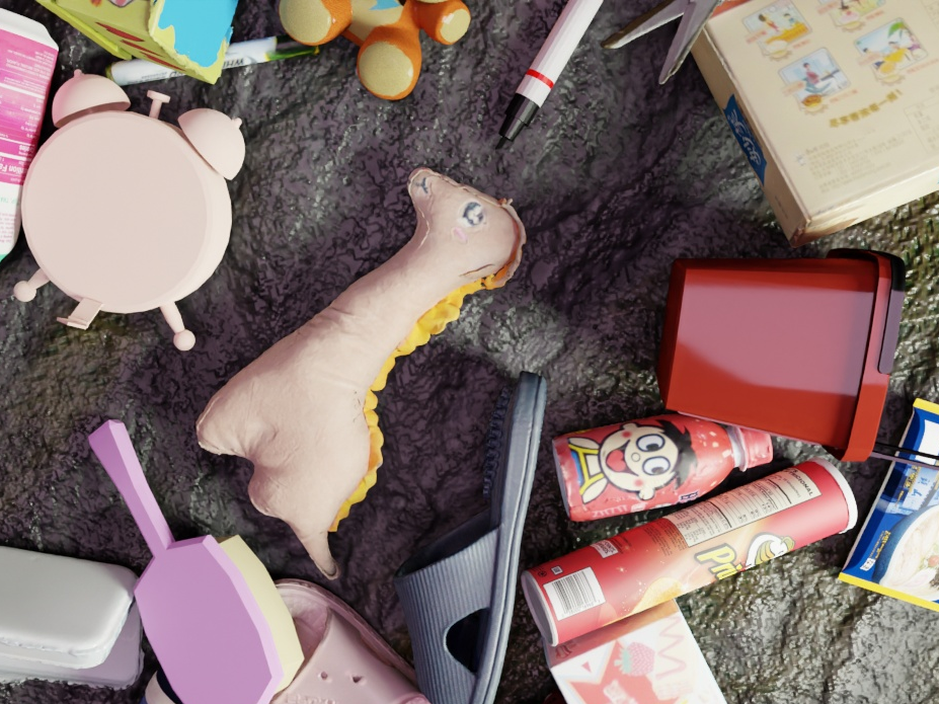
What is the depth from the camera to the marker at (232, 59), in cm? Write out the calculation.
Edges: (110, 79), (316, 47)
Physical size across the view ≈ 14.0 cm
Size in the image = √((316 - 110)² + (79 - 47)²) = 208 px
Focal length ≈ 930 px
Depth = focal length × physical size / size in the image = 930 × 14.0 / 208 = 62.6 cm
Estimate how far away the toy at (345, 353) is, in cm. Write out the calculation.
Edges: (454, 179), (262, 514)
Physical size across the view ≈ 26.3 cm
Size in the image = √((454 - 262)² + (514 - 179)²) = 386 px
Depth = focal length × physical size / size in the image = 930 × 26.3 / 386 = 63.4 cm
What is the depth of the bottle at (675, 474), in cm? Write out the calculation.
Edges: (559, 481), (771, 439)
Physical size across the view ≈ 14.5 cm
Size in the image = √((771 - 559)² + (481 - 439)²) = 216 px
Depth = focal length × physical size / size in the image = 930 × 14.5 / 216 = 62.4 cm
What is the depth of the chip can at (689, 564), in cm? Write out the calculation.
Edges: (530, 613), (848, 486)
Physical size across the view ≈ 22.4 cm
Size in the image = √((848 - 530)² + (613 - 486)²) = 342 px
Depth = focal length × physical size / size in the image = 930 × 22.4 / 342 = 60.9 cm
